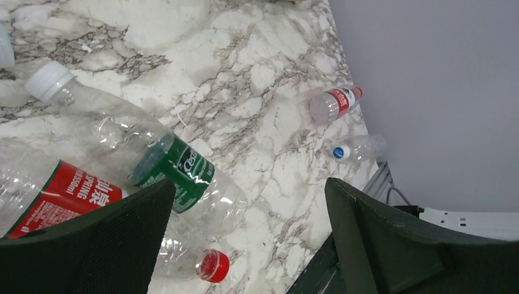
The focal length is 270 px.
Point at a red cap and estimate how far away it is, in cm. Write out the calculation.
Location: (215, 264)
Edges: (201, 261), (228, 272)
Apparent size = √((228 − 201)² + (272 − 261)²) = 29 px
True size ≈ 3.0 cm
Distance = focal length × true size ÷ apparent size = 270 × 3.0 ÷ 29 = 27.9 cm
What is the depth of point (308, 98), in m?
0.555
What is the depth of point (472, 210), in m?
0.719
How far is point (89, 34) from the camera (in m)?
0.265
